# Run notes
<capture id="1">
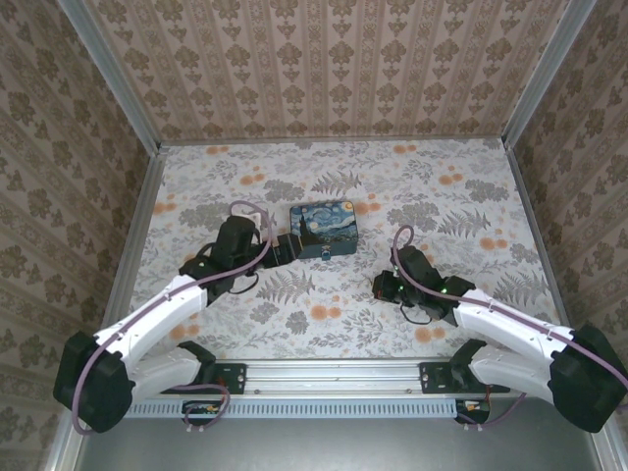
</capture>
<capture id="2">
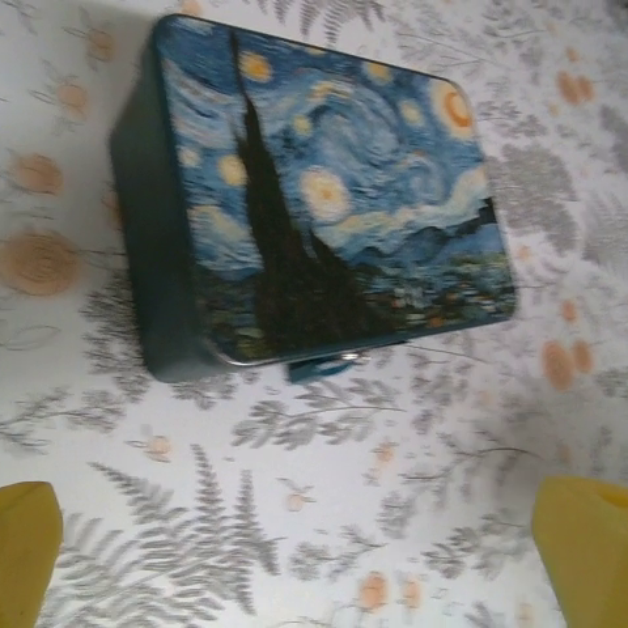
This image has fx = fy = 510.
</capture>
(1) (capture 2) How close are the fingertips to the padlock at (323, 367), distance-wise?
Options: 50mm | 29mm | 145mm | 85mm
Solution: 145mm
